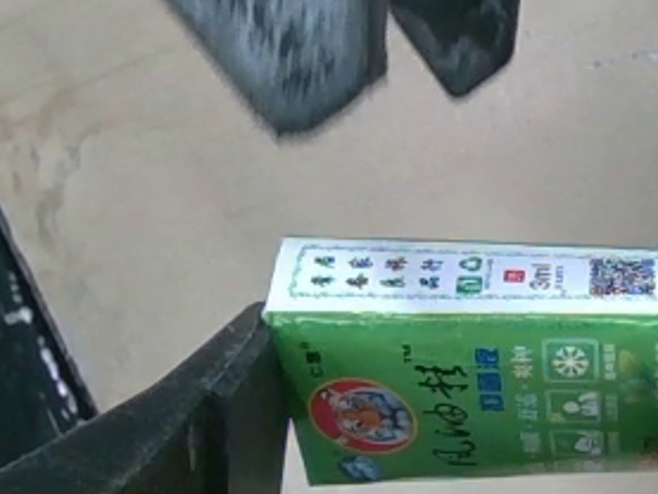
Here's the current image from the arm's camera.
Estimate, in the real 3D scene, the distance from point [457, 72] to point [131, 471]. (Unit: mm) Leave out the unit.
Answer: 95
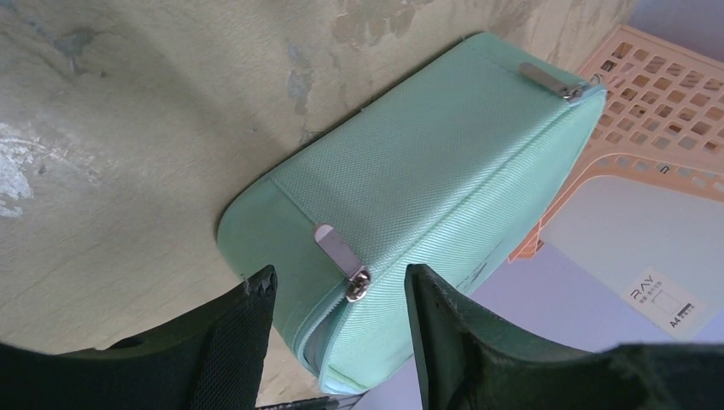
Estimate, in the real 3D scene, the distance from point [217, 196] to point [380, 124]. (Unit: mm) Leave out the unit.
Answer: 98
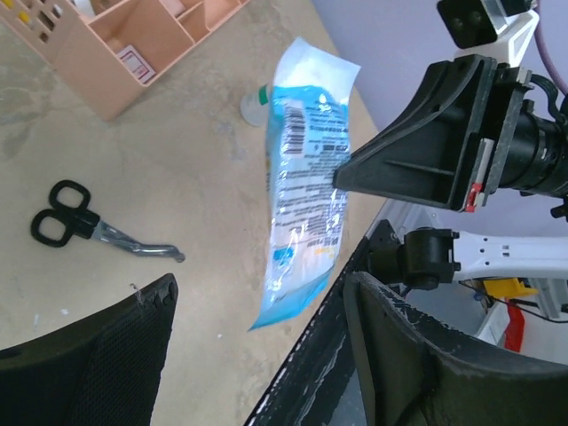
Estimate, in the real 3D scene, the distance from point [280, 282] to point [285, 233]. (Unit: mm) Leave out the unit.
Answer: 29
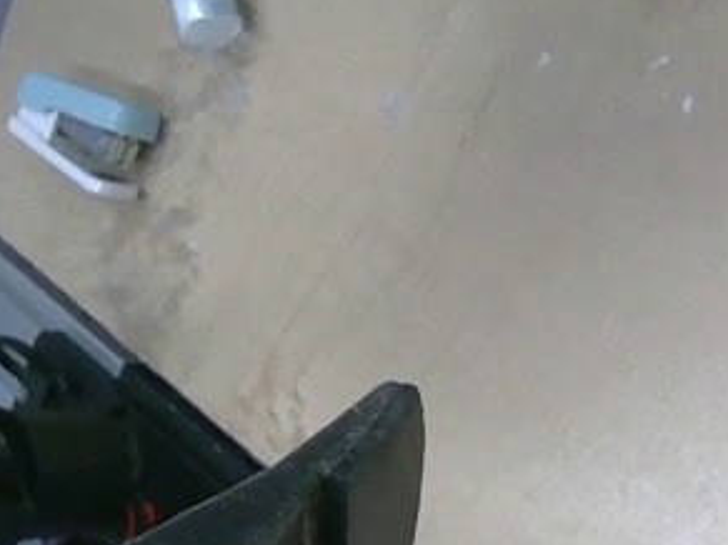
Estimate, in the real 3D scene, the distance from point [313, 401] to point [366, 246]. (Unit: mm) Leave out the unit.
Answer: 76
